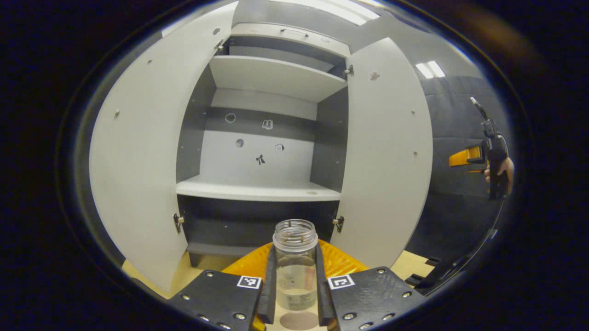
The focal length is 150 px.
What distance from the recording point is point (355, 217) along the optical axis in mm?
371

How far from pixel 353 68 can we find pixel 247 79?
1.409 feet

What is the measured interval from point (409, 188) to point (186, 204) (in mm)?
583

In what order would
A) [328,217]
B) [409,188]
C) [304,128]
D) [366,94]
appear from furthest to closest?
[304,128]
[328,217]
[366,94]
[409,188]

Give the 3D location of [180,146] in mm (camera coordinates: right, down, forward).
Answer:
(-311, -67, 314)

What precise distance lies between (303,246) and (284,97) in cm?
71.3

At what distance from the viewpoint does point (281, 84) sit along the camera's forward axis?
0.538 metres

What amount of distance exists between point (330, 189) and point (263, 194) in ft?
0.889

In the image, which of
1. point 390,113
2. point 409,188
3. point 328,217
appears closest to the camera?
point 409,188

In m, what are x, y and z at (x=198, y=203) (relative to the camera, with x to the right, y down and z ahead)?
(-0.401, 0.170, 0.512)

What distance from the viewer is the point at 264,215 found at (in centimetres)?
62.8

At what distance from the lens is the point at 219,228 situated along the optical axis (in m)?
0.460

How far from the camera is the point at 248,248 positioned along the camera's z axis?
0.378m

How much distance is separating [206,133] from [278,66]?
42.9 cm

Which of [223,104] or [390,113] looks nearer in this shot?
[390,113]

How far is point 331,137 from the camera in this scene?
1.843 ft

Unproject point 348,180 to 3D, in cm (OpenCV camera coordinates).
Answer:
(16.9, 4.4, 43.3)

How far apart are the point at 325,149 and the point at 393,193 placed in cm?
37.7

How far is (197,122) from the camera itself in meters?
0.421

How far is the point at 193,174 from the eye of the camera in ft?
1.532

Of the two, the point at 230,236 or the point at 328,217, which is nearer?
the point at 230,236

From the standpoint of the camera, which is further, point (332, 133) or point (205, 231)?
point (332, 133)

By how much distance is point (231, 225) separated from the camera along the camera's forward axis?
50.3cm
